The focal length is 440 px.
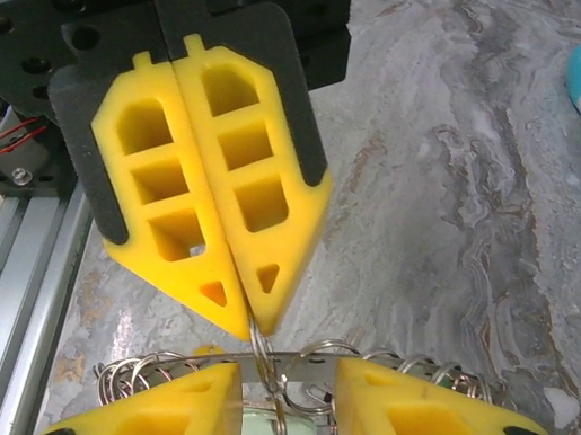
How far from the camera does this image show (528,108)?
38.9 cm

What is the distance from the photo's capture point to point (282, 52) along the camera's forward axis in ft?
0.305

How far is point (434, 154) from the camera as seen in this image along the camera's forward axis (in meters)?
0.355

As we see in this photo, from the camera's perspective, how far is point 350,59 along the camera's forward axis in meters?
0.426

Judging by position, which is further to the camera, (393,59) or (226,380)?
(393,59)

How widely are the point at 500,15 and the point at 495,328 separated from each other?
36.8 cm

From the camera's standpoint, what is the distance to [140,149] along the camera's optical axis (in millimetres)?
98

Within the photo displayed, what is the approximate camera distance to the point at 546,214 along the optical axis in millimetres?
323

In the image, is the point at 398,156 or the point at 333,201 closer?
the point at 333,201

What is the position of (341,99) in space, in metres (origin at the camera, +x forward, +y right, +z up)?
(0.391, 0.045, 0.105)

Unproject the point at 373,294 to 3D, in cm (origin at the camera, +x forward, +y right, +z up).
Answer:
(28.4, 5.4, -5.0)

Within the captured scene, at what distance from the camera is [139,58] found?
9.3cm

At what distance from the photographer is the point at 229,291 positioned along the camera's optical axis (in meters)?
0.095

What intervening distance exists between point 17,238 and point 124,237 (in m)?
0.263

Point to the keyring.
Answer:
(313, 363)

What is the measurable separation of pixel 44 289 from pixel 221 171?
0.806ft

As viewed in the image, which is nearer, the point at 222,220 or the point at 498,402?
the point at 222,220
